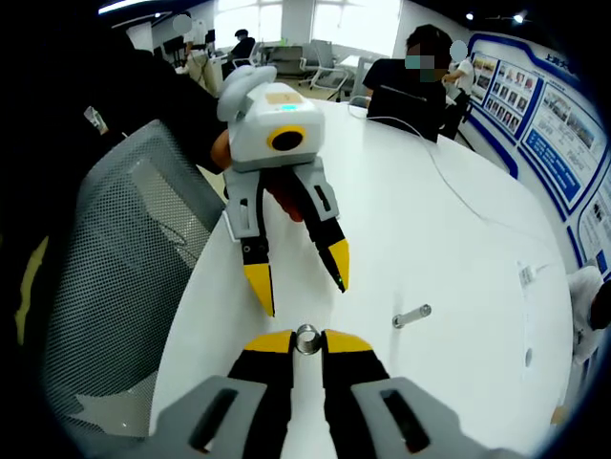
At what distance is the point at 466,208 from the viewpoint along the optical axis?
0.321 meters

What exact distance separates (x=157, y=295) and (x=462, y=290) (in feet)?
1.363

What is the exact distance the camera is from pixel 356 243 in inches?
10.02

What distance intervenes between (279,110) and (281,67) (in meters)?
4.329

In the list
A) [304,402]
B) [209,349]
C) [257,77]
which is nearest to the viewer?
[257,77]

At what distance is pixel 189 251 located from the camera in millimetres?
242

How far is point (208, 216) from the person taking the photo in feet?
0.846

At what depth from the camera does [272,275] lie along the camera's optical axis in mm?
222

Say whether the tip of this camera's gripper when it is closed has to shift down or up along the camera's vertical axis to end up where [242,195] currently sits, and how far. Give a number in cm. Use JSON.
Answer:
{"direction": "up", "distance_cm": 9.8}

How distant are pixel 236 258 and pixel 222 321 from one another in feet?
0.253

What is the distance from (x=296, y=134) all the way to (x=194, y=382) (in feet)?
0.828

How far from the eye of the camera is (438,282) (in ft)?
0.751

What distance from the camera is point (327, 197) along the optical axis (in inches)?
7.48

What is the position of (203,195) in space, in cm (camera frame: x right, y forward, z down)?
(-14.0, 23.9, -5.4)

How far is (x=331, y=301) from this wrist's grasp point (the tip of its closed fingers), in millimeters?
88

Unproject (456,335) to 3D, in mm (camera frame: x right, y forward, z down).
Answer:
(194, 187, 130)

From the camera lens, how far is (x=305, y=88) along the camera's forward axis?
2.728 meters

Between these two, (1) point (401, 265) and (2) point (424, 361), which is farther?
(1) point (401, 265)

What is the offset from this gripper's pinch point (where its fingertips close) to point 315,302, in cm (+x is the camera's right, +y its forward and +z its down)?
(0.3, 8.3, 1.0)

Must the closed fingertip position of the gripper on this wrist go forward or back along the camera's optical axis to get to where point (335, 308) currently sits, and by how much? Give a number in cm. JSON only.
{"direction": "forward", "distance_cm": 8.1}

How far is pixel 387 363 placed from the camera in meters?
0.173

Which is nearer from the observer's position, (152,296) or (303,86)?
(152,296)

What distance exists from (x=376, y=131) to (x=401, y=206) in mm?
263

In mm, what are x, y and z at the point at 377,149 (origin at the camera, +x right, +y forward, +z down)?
(149, 391, -187)

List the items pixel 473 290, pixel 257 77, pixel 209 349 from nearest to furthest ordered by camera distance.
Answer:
pixel 257 77 → pixel 209 349 → pixel 473 290

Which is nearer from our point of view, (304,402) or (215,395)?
(215,395)

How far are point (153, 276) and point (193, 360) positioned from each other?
0.111 metres
